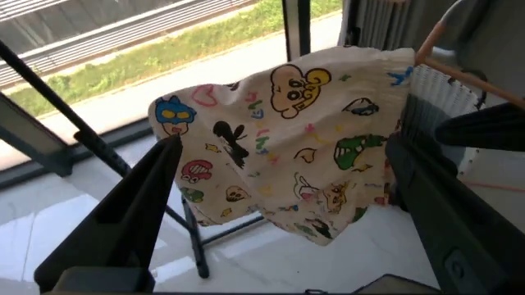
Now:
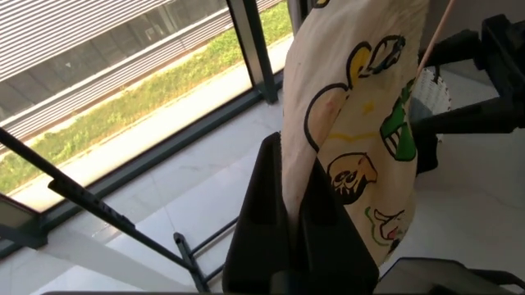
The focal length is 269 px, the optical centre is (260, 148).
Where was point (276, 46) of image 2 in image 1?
[328, 21]
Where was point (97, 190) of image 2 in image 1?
[121, 134]
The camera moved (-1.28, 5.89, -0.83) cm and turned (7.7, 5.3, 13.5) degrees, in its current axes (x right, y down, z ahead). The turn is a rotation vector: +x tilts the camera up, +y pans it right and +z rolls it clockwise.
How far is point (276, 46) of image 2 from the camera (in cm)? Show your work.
In image 1: (328, 21)
Lens distortion: small
With the camera's turn undone = (328, 21) rotated by (-7.7, -5.3, -13.5) degrees = (274, 55)
Disparity in y = 55 - 46 = 9 px, too small to triangulate
Depth ~ 157.1 cm
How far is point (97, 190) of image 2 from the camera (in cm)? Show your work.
In image 1: (121, 134)
Lens distortion: small
With the camera's turn undone = (121, 134) rotated by (-7.7, -5.3, -13.5) degrees = (91, 208)
Disparity in y = 208 - 190 = 18 px
Pixels from centre = 208 - 148 = 60 px
Depth = (focal length * move down - pixels from centre * move ahead) / disparity = (269 * 5.89 - 60 * (-0.83)) / 18 = (1584.41 - (-49.8)) / 18 = 1634.21 / 18 = 90.8 cm
